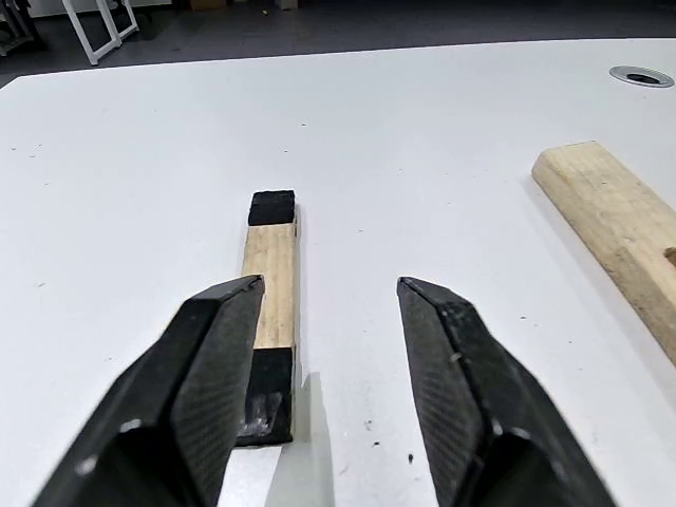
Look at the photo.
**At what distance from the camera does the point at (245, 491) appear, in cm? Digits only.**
10.3

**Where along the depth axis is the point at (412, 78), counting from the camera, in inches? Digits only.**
12.9

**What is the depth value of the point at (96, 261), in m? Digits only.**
0.173

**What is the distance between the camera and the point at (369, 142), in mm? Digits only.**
246

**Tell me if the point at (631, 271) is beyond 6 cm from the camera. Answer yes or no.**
Yes.

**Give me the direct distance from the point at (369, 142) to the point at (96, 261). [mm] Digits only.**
195

